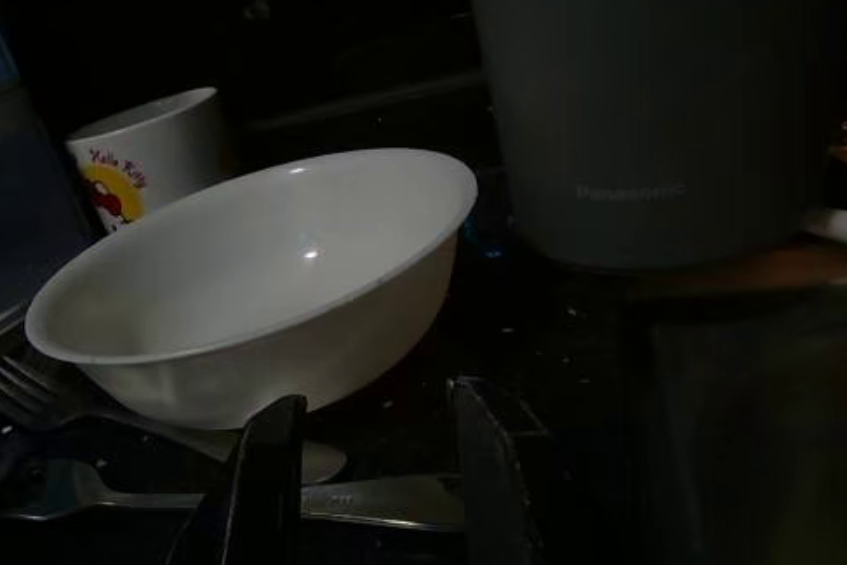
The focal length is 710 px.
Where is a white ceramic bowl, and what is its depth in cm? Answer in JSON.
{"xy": [293, 279], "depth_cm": 30.5}
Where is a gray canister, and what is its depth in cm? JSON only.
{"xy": [660, 33], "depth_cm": 21.1}
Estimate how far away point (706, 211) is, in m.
0.233
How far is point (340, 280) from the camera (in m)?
0.290
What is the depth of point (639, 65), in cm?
21.8
